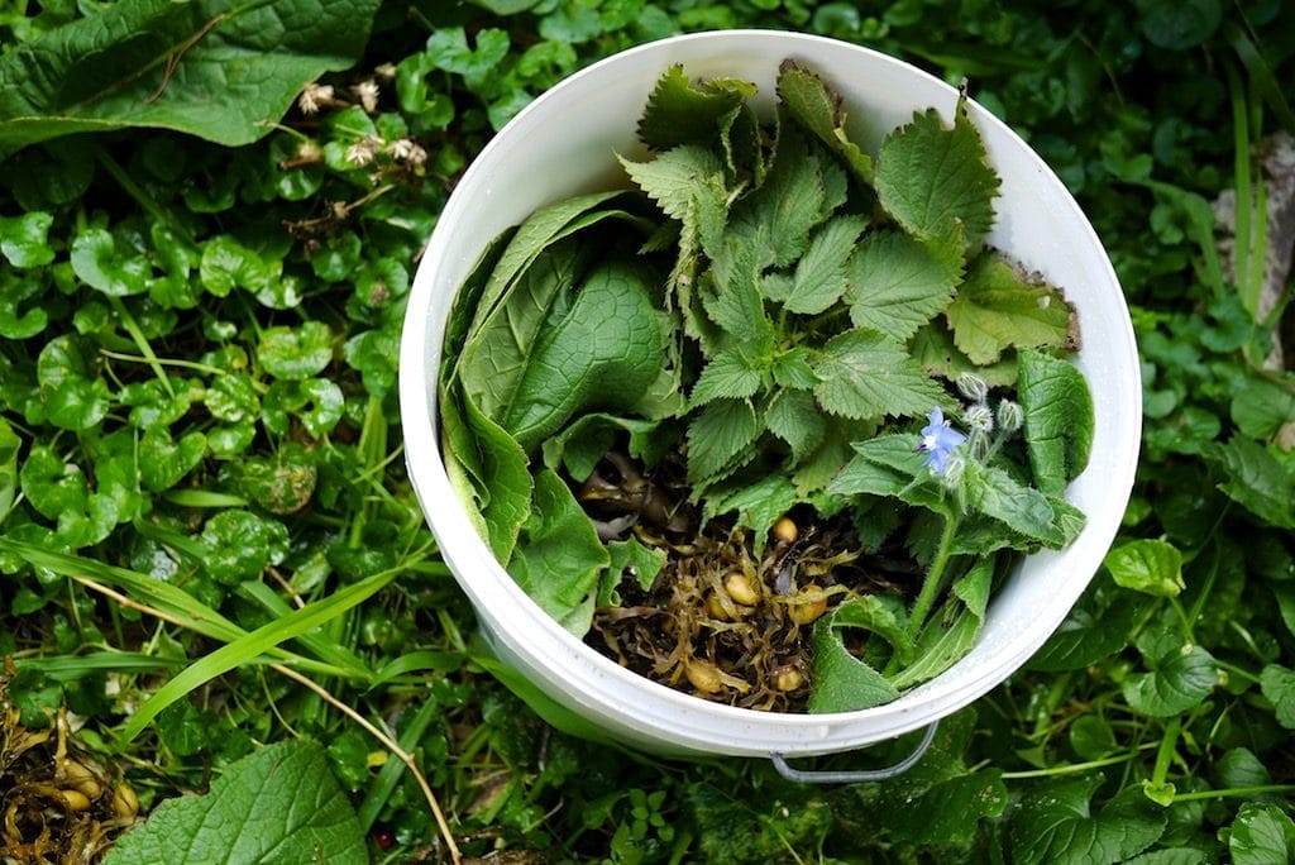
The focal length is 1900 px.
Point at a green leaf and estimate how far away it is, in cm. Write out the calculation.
Pixel: (589, 357)
Edges: (517, 440), (646, 285)
Span in pixels = sqrt((646 - 517)^2 + (440 - 285)^2) = 202 px
True span: about 8.3 cm
Depth = focal length * true span / span in pixels = 1900 * 8.3 / 202 = 78.1 cm
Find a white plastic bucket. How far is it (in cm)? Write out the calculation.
Pixel: (587, 165)
Edges: (493, 139), (1042, 641)
Span in pixels = sqrt((1042 - 493)^2 + (641 - 139)^2) = 744 px
True span: about 29.5 cm
Depth = focal length * true span / span in pixels = 1900 * 29.5 / 744 = 75.3 cm
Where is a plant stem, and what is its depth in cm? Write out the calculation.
Pixel: (932, 579)
Edges: (911, 639), (955, 516)
Span in pixels = sqrt((955 - 911)^2 + (639 - 516)^2) = 131 px
True span: about 5.3 cm
Depth = focal length * true span / span in pixels = 1900 * 5.3 / 131 = 76.9 cm
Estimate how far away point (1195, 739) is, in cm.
88.8
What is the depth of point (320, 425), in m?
0.863
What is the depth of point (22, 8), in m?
0.860
